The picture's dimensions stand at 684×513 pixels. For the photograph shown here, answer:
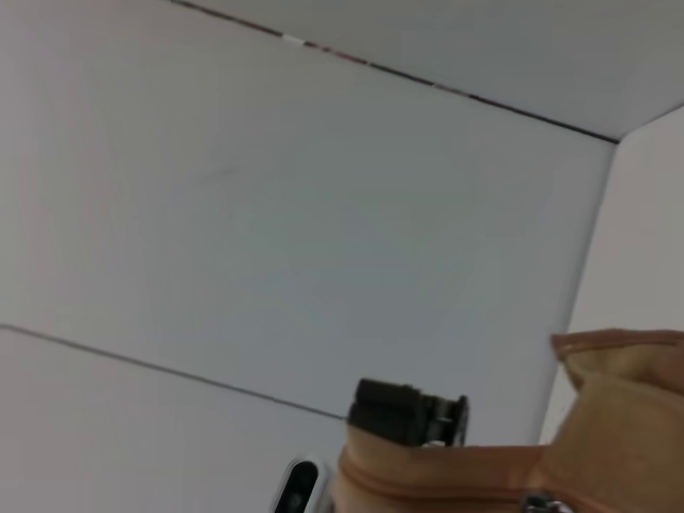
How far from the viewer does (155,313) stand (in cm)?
73.5

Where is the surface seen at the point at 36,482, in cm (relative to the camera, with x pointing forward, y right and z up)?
(70.8, -33.9, -24.4)

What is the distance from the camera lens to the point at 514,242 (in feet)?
2.541

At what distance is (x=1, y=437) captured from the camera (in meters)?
0.708

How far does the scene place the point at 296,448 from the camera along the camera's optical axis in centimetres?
73.9

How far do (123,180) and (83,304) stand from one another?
0.481 ft

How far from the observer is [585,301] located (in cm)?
72.9

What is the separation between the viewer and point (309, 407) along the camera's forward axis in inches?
29.30

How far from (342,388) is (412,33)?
0.407m

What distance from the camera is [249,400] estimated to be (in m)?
0.738

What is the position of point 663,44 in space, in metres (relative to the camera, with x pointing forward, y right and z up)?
(0.594, 0.285, 0.194)

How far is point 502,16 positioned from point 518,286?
0.305m

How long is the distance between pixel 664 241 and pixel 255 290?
0.429 metres

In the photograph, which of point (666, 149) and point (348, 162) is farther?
point (348, 162)

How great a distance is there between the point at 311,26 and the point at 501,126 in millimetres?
256

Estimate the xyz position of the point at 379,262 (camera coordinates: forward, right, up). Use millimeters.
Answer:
(761, 36, -5)

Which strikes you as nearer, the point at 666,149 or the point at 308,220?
the point at 666,149

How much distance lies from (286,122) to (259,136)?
3.7 centimetres

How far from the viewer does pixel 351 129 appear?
2.531 ft

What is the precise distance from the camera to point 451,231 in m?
0.771

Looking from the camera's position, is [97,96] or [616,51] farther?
[97,96]
